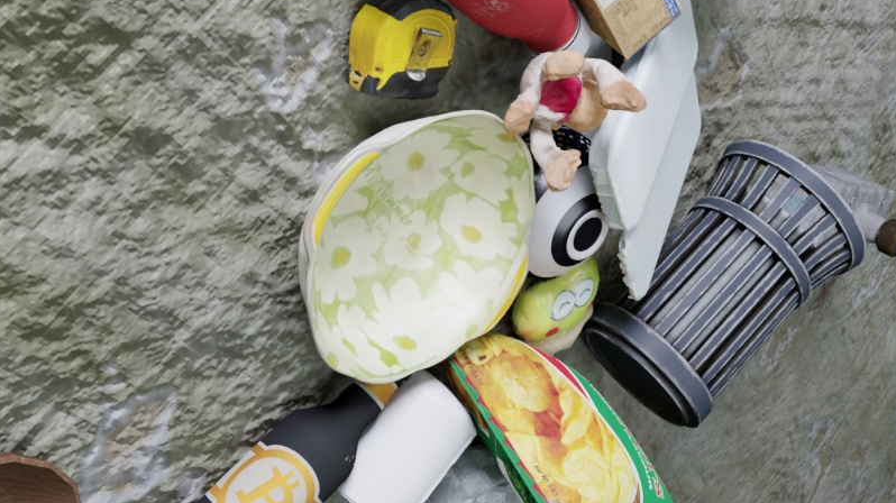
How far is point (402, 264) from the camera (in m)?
0.64
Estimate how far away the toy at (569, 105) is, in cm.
67.4
